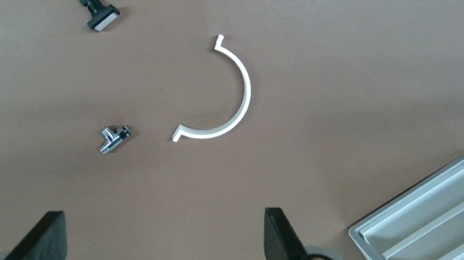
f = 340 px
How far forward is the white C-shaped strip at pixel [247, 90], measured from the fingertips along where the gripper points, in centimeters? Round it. About 40 cm, forward only.
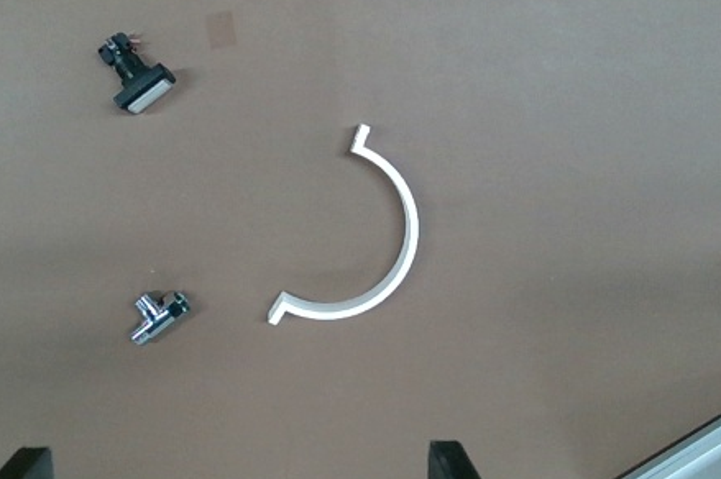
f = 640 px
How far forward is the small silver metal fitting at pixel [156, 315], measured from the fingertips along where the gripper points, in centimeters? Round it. About 40 cm, forward only.
